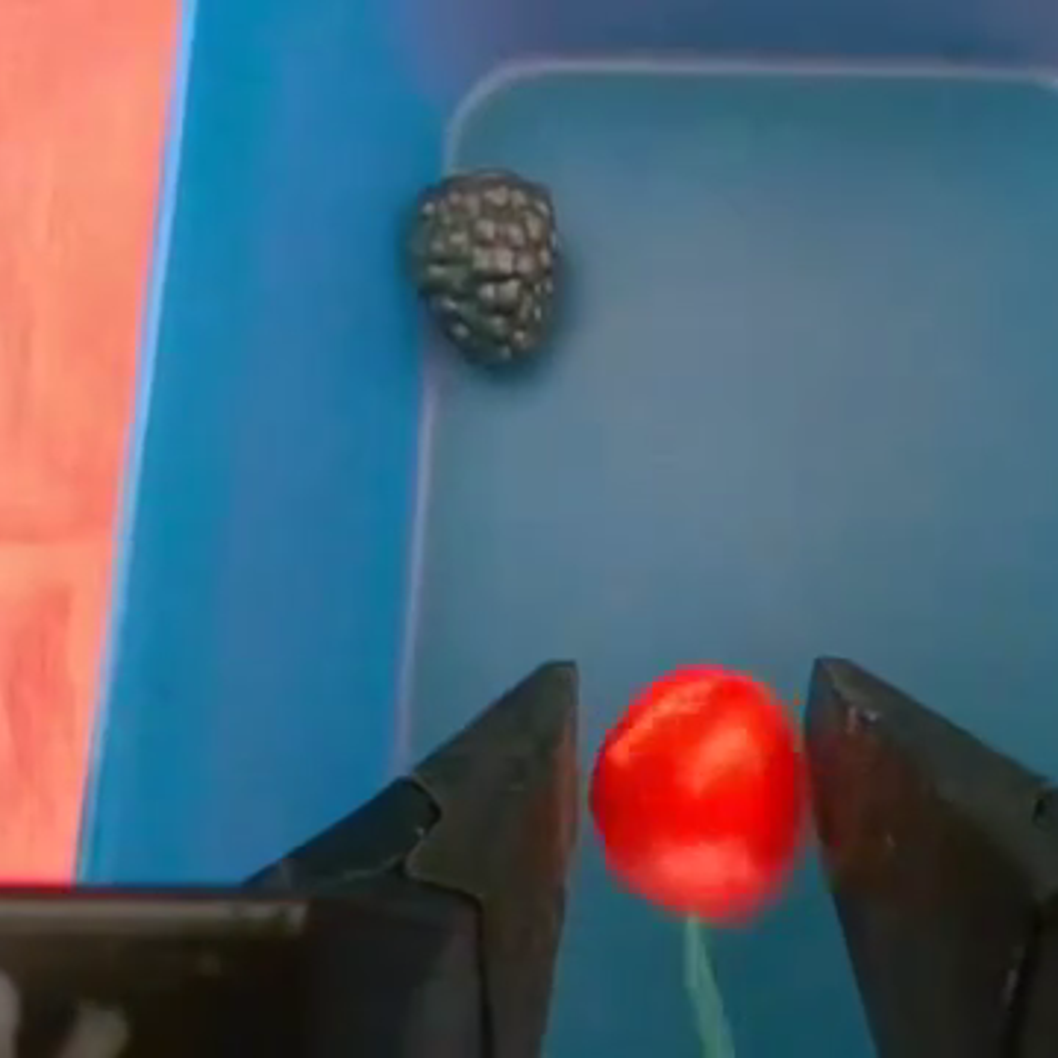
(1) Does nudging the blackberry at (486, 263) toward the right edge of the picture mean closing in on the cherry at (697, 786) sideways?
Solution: yes
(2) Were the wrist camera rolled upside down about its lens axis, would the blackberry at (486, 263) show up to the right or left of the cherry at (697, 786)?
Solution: right
